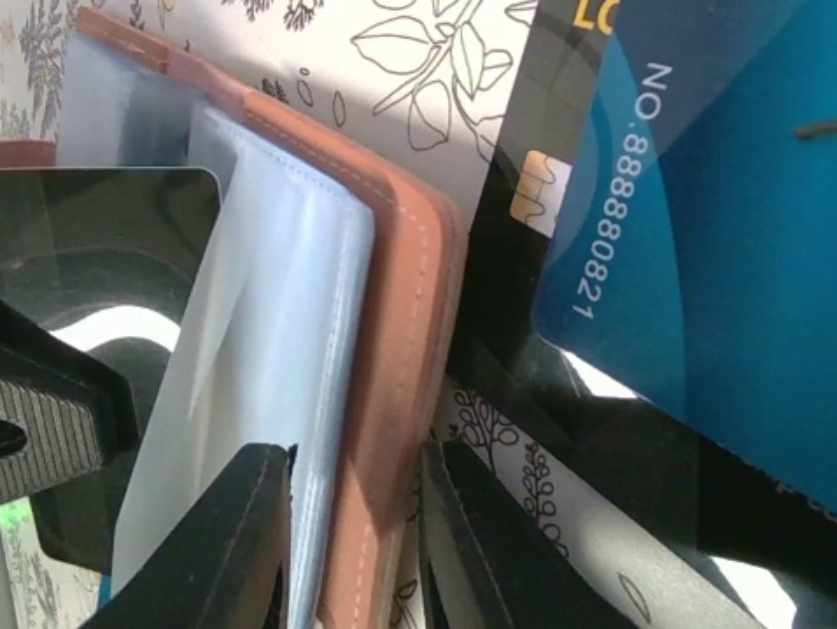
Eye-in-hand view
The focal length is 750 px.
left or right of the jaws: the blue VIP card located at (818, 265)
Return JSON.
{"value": "right"}
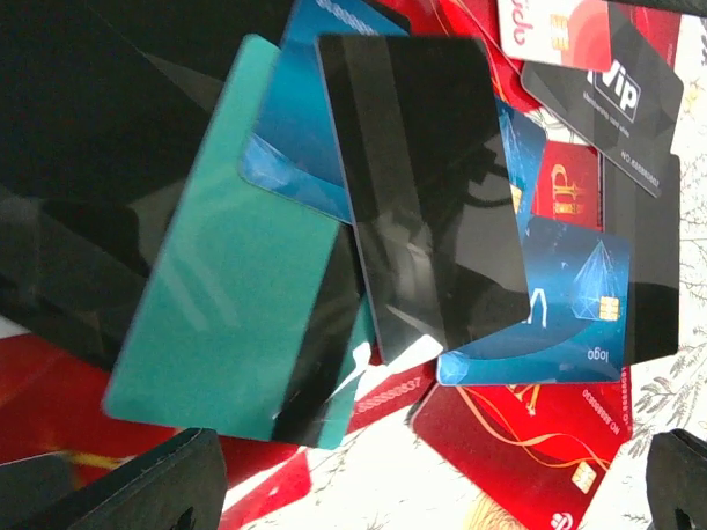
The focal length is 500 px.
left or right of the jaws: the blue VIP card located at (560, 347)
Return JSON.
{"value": "right"}
